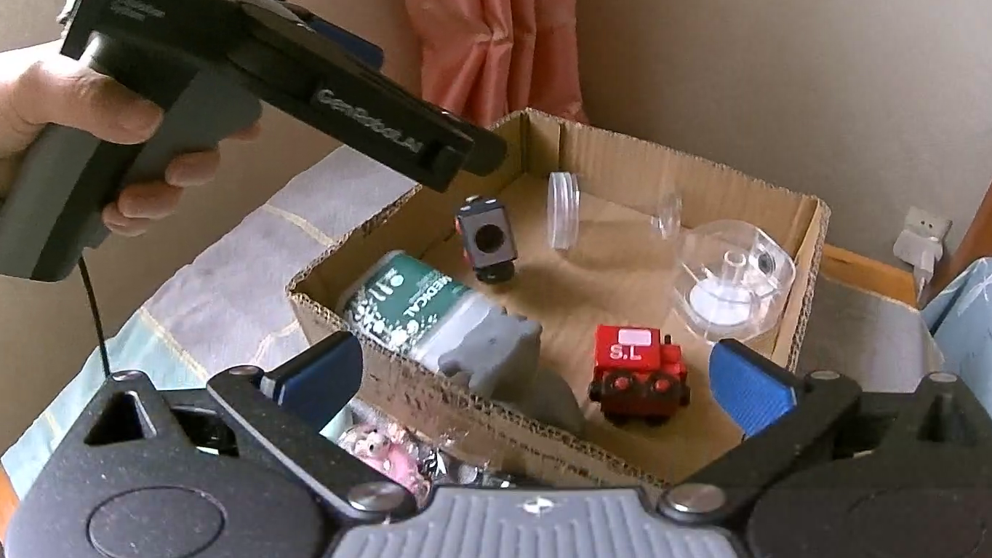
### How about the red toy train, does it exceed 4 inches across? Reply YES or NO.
NO

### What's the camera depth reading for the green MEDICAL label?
About 11.8 inches

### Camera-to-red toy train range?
About 11.0 inches

